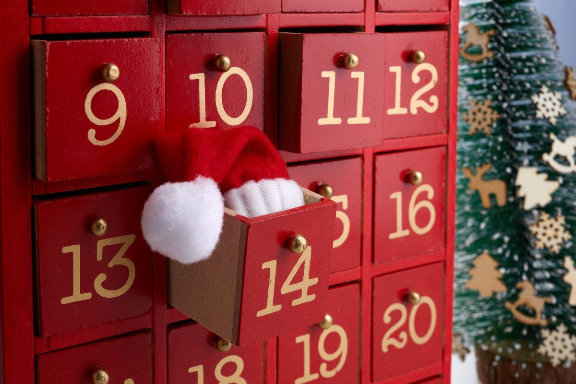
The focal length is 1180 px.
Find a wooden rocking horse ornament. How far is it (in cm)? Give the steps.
Location: (529, 303)
Edges: (519, 282), (540, 326)
Size in the image = √((540 − 519)² + (326 − 282)²) = 49 px
Actual size ≈ 3.1 cm
Depth = focal length × actual size / size in the image = 1180 × 3.1 / 49 = 74.7 cm
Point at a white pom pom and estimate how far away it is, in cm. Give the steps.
Location: (184, 220)
Edges: (157, 251), (215, 182)
Size in the image = √((215 − 157)² + (251 − 182)²) = 90 px
Actual size ≈ 3.6 cm
Depth = focal length × actual size / size in the image = 1180 × 3.6 / 90 = 47.2 cm
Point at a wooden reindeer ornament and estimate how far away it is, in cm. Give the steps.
Location: (486, 186)
Edges: (468, 168), (505, 204)
Size in the image = √((505 − 468)² + (204 − 168)²) = 52 px
Actual size ≈ 3.3 cm
Depth = focal length × actual size / size in the image = 1180 × 3.3 / 52 = 74.9 cm
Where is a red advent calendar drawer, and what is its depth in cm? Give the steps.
Location: (260, 274)
Edges: (190, 317), (333, 230)
Size in the image = √((333 − 190)² + (317 − 230)²) = 167 px
Actual size ≈ 7.0 cm
Depth = focal length × actual size / size in the image = 1180 × 7.0 / 167 = 49.5 cm
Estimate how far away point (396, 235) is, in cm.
59.2
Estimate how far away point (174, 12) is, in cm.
48.9
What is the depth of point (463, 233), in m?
0.772
